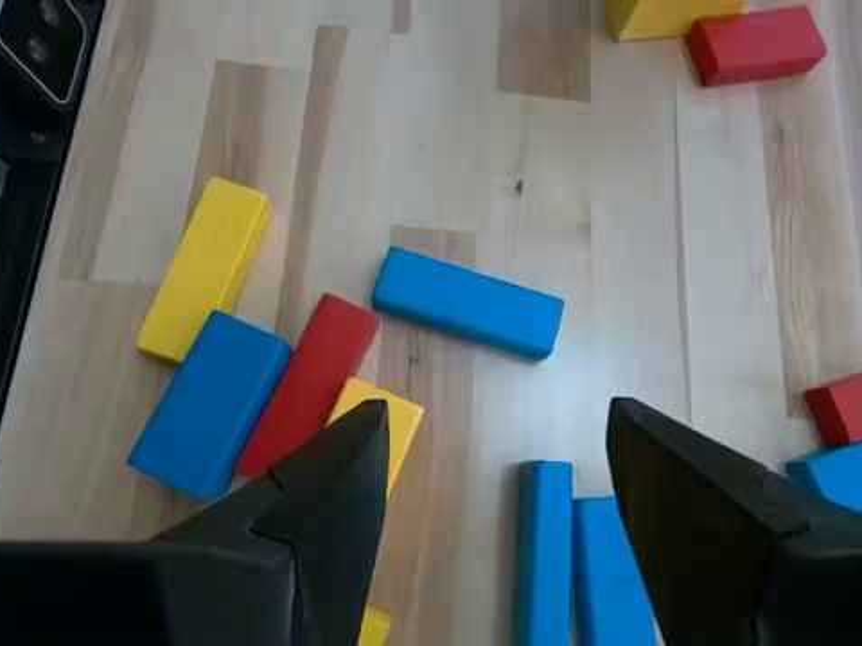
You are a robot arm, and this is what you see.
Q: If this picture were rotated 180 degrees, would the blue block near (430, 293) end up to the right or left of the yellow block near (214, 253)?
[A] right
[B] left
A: B
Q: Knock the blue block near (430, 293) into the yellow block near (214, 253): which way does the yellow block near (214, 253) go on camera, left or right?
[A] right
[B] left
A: B
